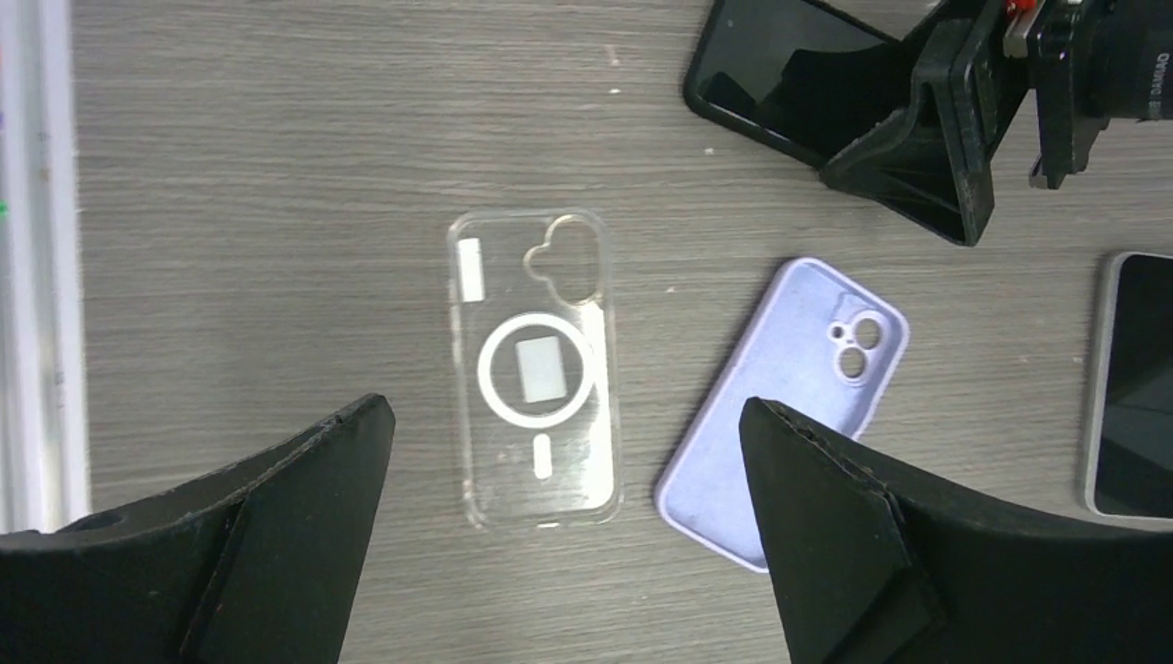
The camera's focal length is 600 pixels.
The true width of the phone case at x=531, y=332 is 7.6 cm.
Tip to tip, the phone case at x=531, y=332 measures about 15.3 cm.
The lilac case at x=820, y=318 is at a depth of 30.8 cm.
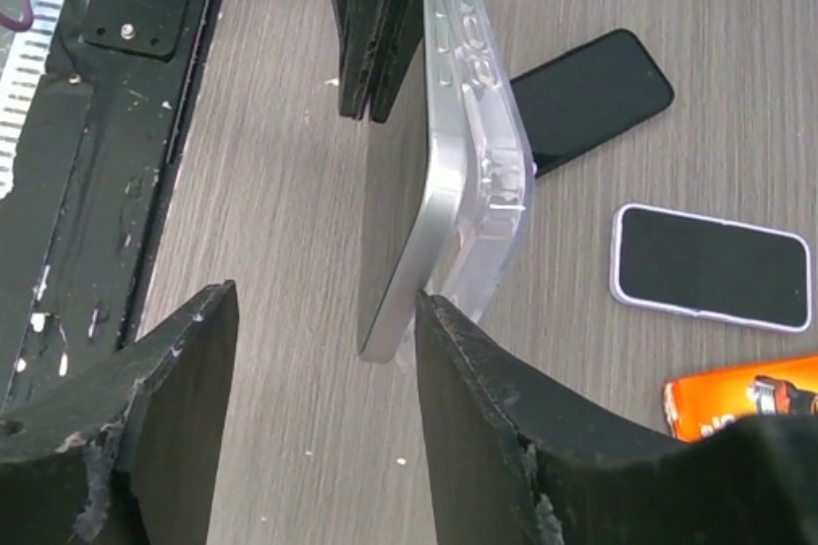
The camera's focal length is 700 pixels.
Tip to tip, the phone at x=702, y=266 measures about 15.2 cm.
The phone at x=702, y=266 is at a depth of 51.5 cm.
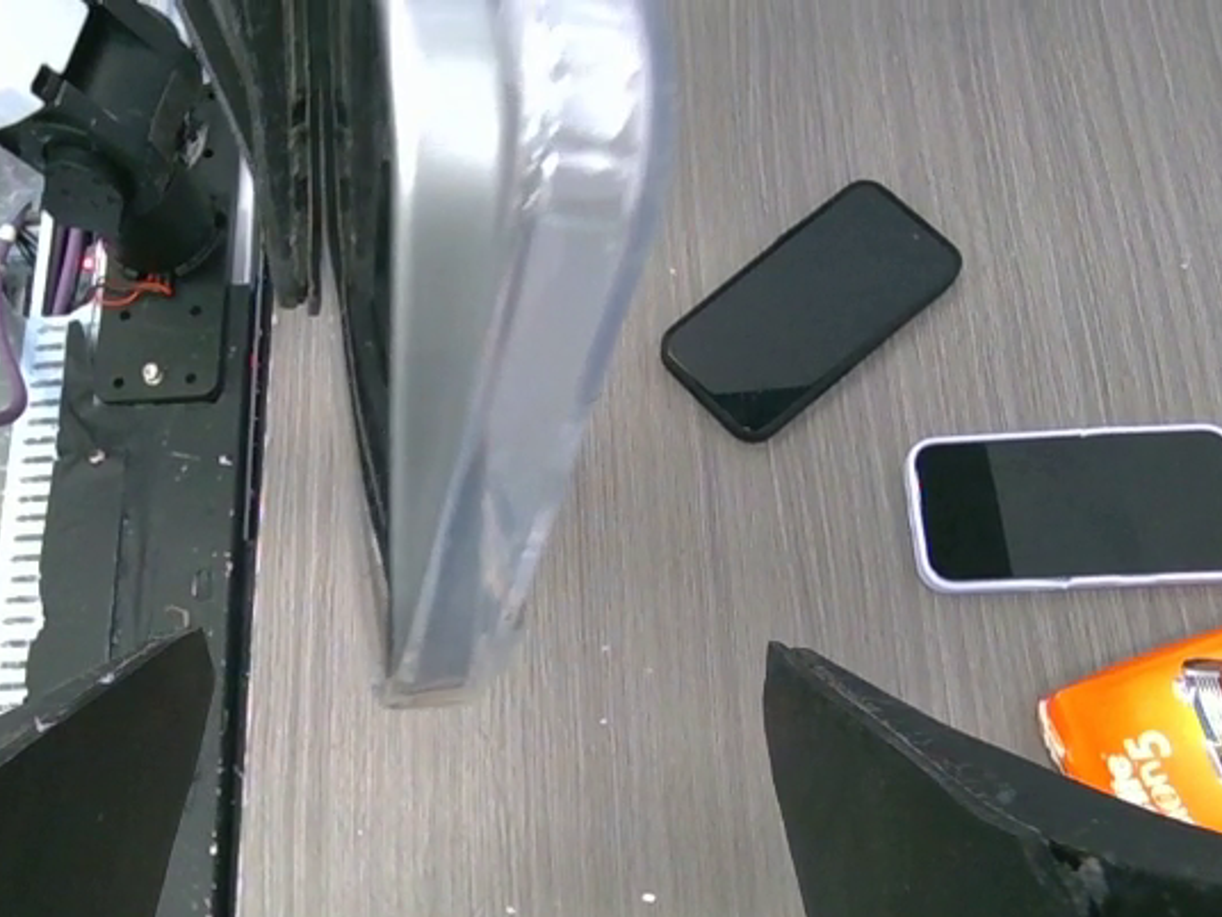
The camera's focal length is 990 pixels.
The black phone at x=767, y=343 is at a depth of 49.5 cm.
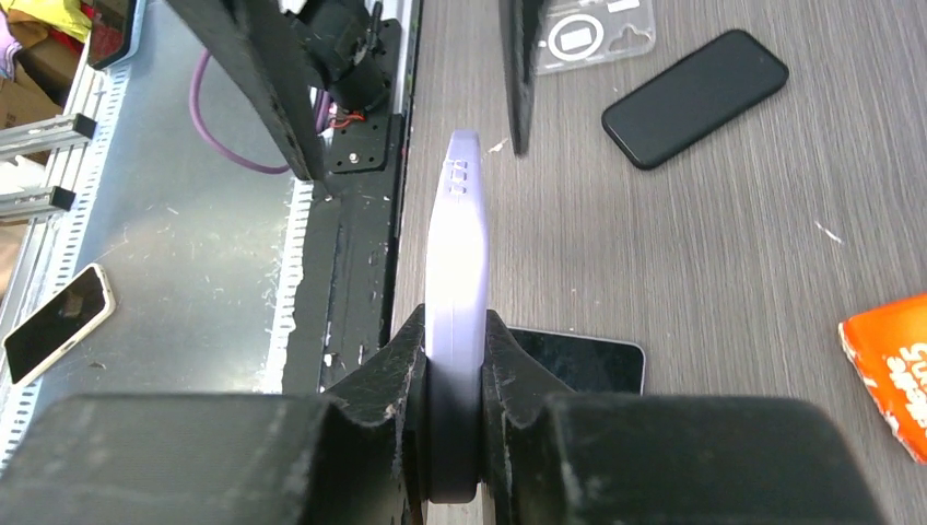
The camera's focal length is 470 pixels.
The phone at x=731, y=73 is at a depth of 41.9 cm.
